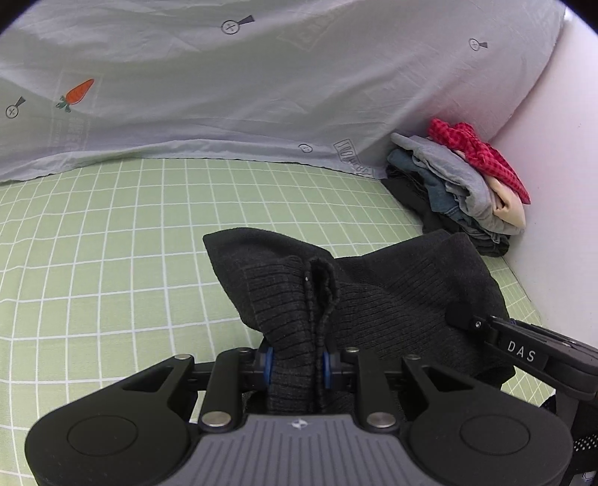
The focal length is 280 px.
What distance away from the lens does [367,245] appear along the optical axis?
1.400ft

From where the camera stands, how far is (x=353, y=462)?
47 millimetres

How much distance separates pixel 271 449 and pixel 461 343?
17.6 cm

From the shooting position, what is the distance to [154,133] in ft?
1.290

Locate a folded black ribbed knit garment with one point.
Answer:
(374,288)

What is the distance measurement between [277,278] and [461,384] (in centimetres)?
9.1

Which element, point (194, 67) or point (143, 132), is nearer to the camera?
point (194, 67)

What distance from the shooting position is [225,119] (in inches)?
17.10

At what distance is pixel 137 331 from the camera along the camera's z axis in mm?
234

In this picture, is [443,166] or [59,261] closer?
[59,261]

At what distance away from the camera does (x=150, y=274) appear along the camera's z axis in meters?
0.275

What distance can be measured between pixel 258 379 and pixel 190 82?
46.1cm

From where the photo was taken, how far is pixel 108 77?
0.273 metres

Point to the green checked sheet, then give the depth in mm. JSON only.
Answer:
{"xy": [94, 243], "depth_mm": 270}

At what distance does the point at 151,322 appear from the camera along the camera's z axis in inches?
9.61

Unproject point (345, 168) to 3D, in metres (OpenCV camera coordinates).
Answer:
(0.101, -0.226, 0.568)

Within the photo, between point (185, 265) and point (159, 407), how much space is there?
10.18 inches

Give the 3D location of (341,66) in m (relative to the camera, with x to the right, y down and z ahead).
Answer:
(0.077, -0.374, 0.399)

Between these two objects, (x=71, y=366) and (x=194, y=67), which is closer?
(x=71, y=366)
